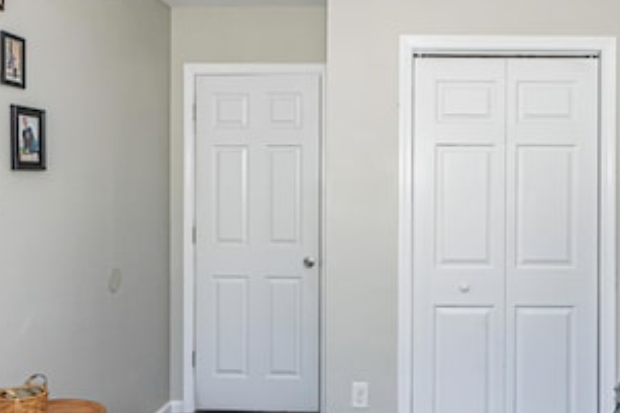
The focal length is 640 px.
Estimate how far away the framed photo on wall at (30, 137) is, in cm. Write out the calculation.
Endpoints: (28, 106), (29, 171)
True span: about 24.1 cm
Apparent span = sqrt((29 - 28)^2 + (171 - 106)^2) = 65 px
Distance from the camera = focal length * true span / apparent span = 640 * 24.1 / 65 = 237.3 cm
